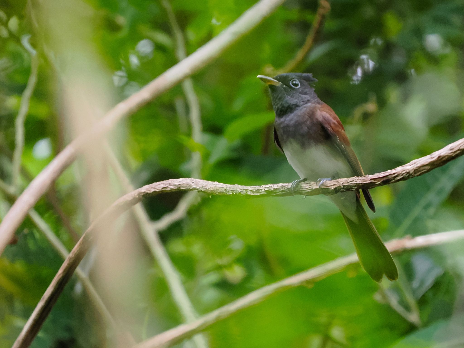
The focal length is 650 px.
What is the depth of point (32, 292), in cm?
47.1
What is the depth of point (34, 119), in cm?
58.6
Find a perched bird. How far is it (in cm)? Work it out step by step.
Location: (326, 162)
Endpoints: (279, 74), (389, 279)
Size in pixels = √((389 − 279)² + (279 − 74)²) = 233 px
True size ≈ 16.5 cm
Depth = focal length × true size / size in pixels = 650 × 16.5 / 233 = 46.0 cm
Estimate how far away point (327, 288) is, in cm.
43.1
